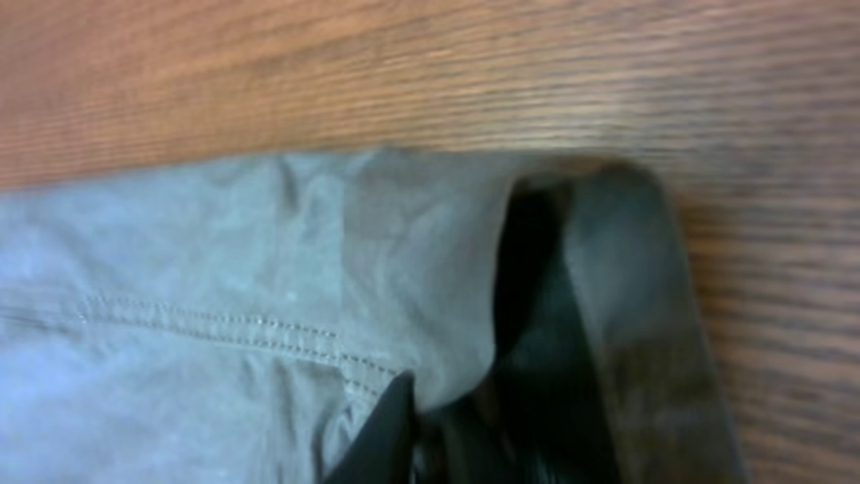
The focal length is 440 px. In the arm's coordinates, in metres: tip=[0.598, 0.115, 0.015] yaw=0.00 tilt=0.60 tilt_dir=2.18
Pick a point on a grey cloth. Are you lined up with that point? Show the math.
Grey cloth: at (231, 288)
Going straight down, the gripper lands at: (452, 379)
Offset right in the picture ≈ -0.077 m
Offset up in the picture ≈ 0.021 m
Picture right, in the arm's axes = (cos(yaw), sin(yaw)) = (cos(0.00), sin(0.00)) = (1.000, 0.000)
Picture up, in the arm's axes = (-sin(yaw), cos(yaw)) = (0.000, 1.000)
Move = offset right × picture right + offset up × picture up = -0.077 × (1.000, 0.000) + 0.021 × (0.000, 1.000) = (-0.077, 0.021) m
Goal = tip + move = (0.598, 0.115) + (-0.077, 0.021) = (0.521, 0.136) m
Length of the move = √((-0.077)² + 0.021²) = 0.080 m
Lined up (within 0.02 m)? 0.080 ≥ 0.02, so no
